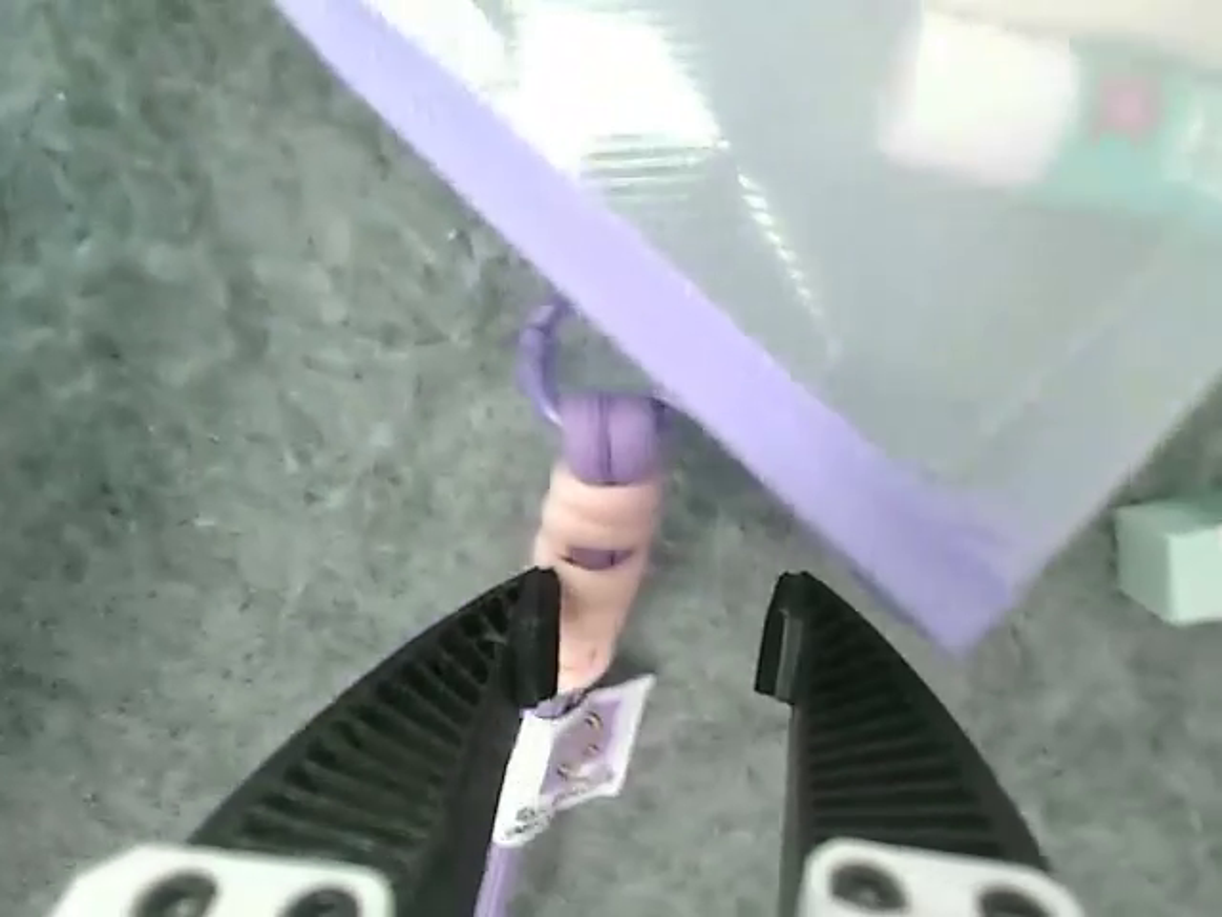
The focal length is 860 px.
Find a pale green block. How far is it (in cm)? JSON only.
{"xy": [1175, 554], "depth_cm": 14.1}
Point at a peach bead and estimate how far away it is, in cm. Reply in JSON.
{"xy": [596, 554], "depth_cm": 12.1}
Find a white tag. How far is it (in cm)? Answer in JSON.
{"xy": [573, 746], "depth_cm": 16.6}
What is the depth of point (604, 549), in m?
0.120
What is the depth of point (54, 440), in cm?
15.4
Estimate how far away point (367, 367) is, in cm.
14.9
